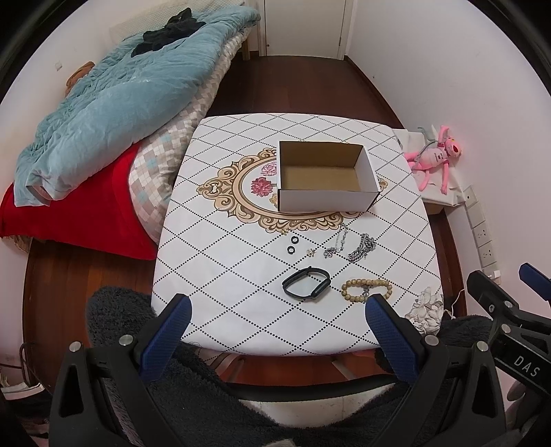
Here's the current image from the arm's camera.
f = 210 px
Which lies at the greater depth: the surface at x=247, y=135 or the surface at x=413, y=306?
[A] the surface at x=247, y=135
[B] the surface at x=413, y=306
[A]
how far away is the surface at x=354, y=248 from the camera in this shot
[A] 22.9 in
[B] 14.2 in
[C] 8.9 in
[B]
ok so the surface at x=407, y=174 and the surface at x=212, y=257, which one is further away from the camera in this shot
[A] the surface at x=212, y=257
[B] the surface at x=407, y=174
[B]
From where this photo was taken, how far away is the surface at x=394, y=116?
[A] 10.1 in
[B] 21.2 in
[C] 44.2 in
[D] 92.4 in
[C]
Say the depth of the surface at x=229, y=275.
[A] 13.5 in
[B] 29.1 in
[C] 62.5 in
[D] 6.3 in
[A]
